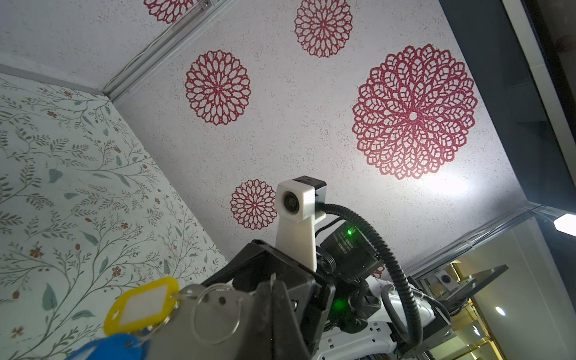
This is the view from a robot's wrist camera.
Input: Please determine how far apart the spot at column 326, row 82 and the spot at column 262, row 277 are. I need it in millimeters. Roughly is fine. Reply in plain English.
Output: Close to 592 mm.
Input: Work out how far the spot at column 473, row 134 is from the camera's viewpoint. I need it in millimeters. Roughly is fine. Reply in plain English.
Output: It's 644 mm away.
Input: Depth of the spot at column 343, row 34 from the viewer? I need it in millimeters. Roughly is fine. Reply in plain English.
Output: It's roughly 599 mm from the lens.
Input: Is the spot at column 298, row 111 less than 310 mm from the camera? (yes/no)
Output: No.
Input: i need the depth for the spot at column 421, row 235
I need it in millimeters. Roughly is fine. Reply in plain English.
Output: The camera is 718 mm from the spot at column 421, row 235.
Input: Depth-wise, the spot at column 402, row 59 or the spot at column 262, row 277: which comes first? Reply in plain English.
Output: The spot at column 262, row 277, I think.
